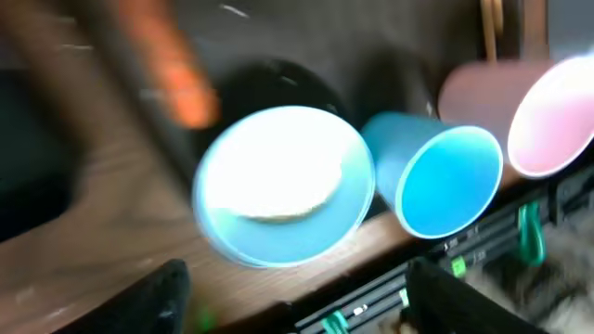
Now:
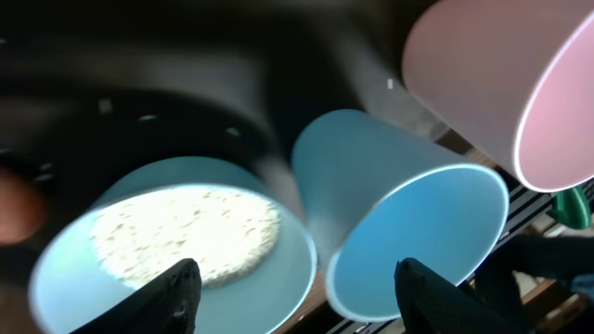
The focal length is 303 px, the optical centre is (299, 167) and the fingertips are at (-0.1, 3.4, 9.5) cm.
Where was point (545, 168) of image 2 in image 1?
[528, 158]
